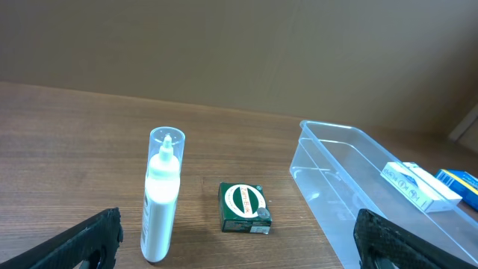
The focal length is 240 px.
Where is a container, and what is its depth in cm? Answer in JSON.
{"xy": [337, 144], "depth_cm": 45.0}
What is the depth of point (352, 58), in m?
0.633
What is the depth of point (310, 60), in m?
0.612
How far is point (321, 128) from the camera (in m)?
0.426
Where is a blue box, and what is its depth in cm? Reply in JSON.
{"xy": [460, 181], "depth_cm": 51.4}
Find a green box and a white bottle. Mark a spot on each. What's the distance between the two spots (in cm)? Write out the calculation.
Green box: pixel (244, 214), depth: about 30.3 cm
White bottle: pixel (166, 139), depth: about 20.4 cm
Offset in the image plane: about 11.6 cm
Depth offset = 30.3 - 20.4 = 9.9 cm
Straight-line distance = sqrt(offset in the image plane^2 + depth offset^2) = sqrt(11.6^2 + 9.9^2) = 15.3 cm
